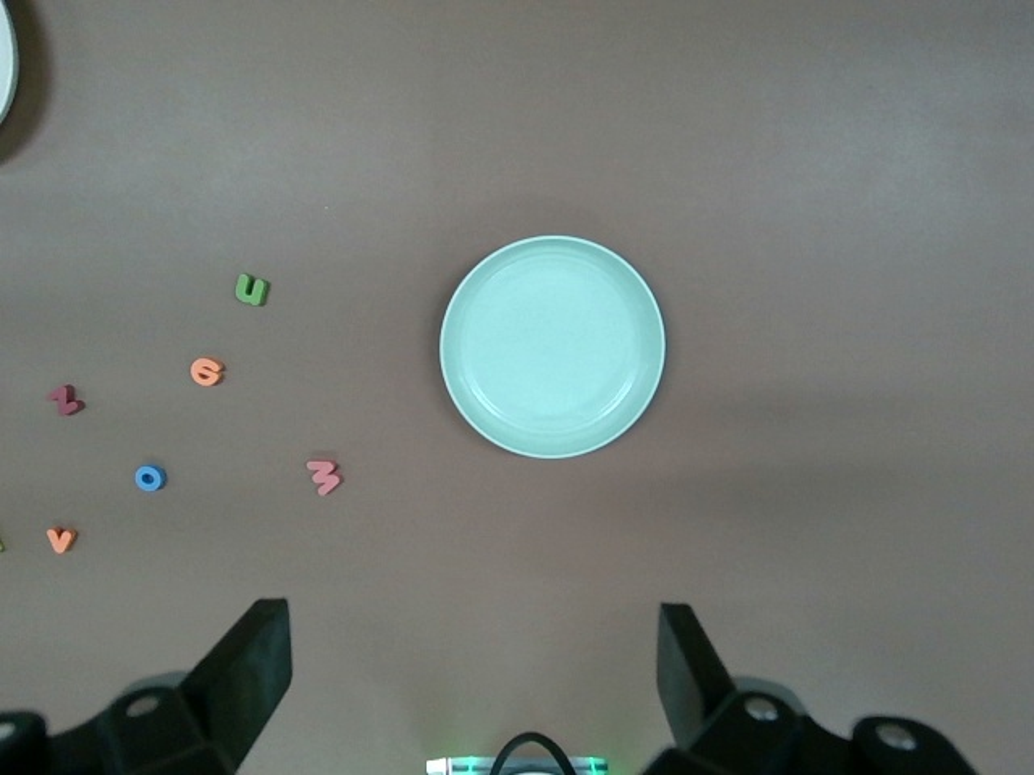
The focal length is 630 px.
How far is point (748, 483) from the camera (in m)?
0.605
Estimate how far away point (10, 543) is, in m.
0.615
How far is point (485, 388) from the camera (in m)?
0.577
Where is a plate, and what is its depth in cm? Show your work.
Pixel: (554, 326)
Edges: (473, 426), (631, 268)
Size in the image = sqrt((631 - 473)^2 + (426 - 268)^2) = 223 px
True size ≈ 19.8 cm
Depth = focal length * true size / size in the image = 630 * 19.8 / 223 = 55.9 cm
